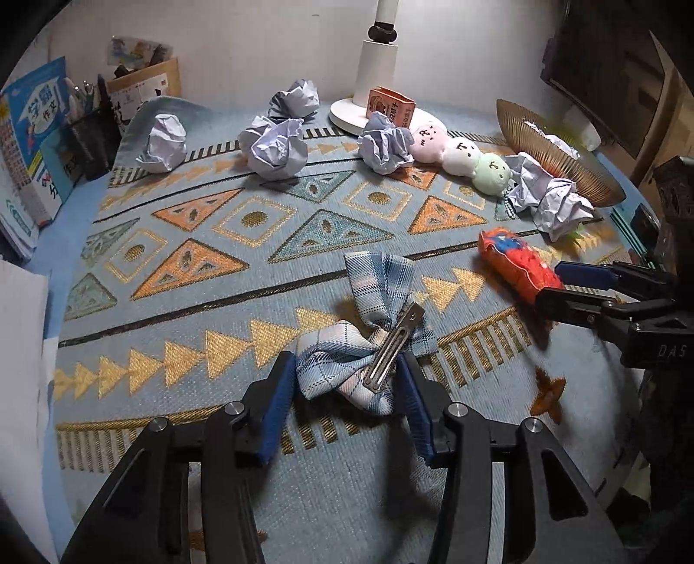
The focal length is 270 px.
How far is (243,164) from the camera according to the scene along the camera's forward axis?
222 millimetres

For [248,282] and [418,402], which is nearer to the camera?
[418,402]

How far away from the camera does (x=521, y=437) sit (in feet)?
0.20

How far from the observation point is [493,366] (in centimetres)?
13.4

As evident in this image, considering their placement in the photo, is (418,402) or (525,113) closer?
(418,402)

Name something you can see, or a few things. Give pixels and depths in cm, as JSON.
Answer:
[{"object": "patterned cloth", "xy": [225, 277], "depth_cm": 15.1}, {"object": "plaid bow hair clip", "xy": [368, 342], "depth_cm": 12.0}]

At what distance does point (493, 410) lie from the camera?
120 mm

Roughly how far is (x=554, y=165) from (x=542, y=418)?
0.30 metres

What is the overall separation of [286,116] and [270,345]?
278 mm

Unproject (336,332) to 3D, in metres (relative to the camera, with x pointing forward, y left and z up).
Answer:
(0.118, 0.004, -0.019)

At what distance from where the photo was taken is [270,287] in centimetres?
15.0

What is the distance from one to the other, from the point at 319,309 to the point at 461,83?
0.50 m

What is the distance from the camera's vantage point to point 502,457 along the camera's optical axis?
6.2 cm

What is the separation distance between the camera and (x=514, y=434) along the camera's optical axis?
6.5 centimetres

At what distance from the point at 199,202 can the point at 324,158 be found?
0.407 feet

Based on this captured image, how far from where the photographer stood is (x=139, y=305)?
0.13 m

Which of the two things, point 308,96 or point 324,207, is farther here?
point 308,96

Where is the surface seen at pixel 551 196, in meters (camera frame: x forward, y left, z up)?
(0.190, -0.202, 0.090)
